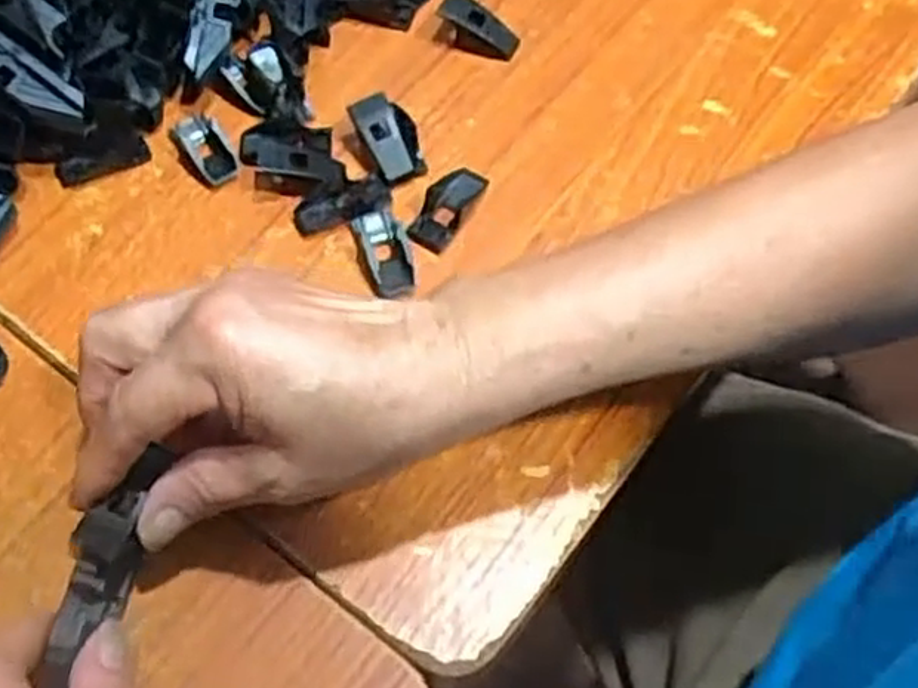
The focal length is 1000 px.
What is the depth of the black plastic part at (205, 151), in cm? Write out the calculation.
Edges: (186, 116), (225, 184)
Physical size ≈ 3.5 cm
Size in pixels = √((225 − 186)² + (184 − 116)²) = 78 px
Depth = focal length × physical size ÷ size in pixels = 1000 × 3.5 ÷ 78 = 44.9 cm
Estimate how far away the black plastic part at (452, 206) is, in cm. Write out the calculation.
Edges: (470, 170), (420, 245)
Physical size ≈ 3.9 cm
Size in pixels = √((470 − 420)² + (245 − 170)²) = 90 px
Depth = focal length × physical size ÷ size in pixels = 1000 × 3.9 ÷ 90 = 43.3 cm
